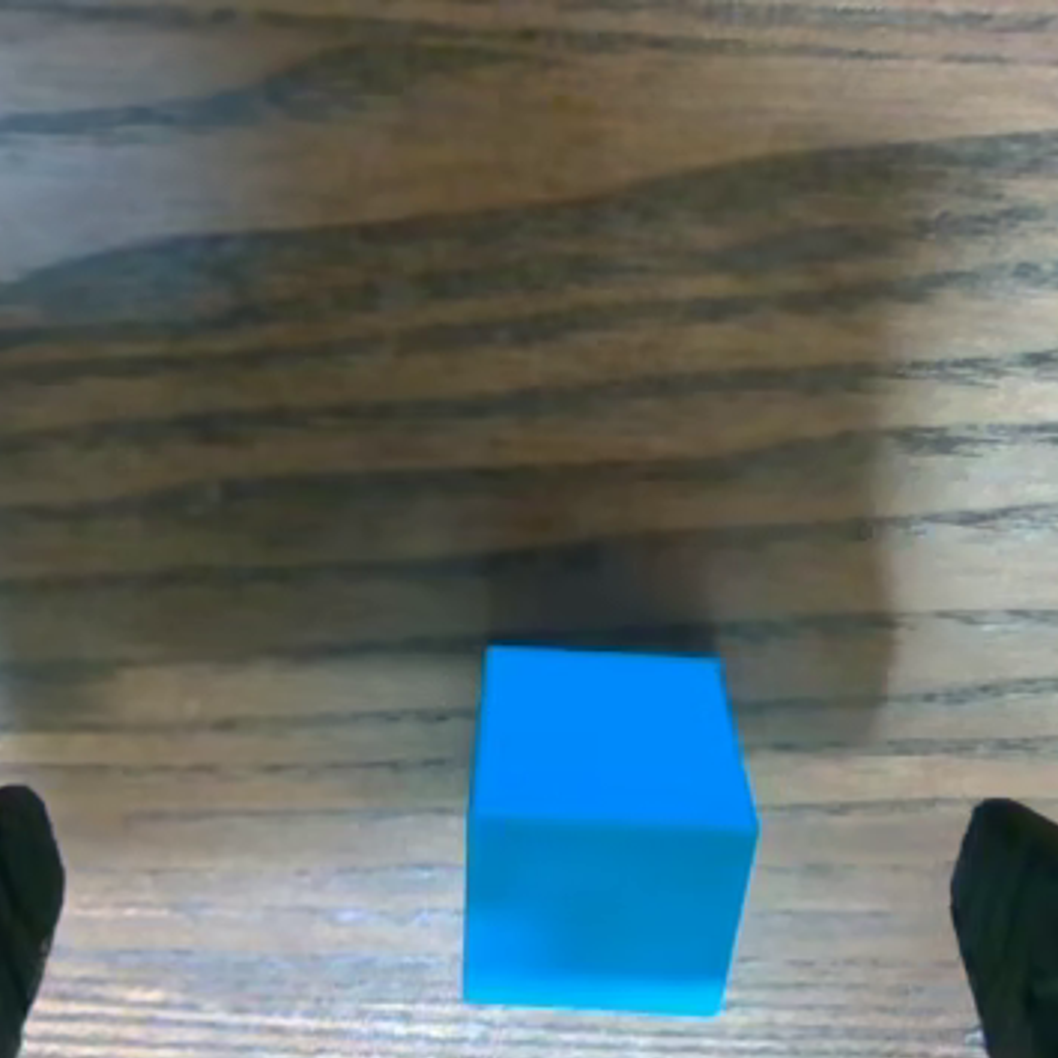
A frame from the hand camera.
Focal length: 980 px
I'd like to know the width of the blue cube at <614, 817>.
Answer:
About 2.5 centimeters
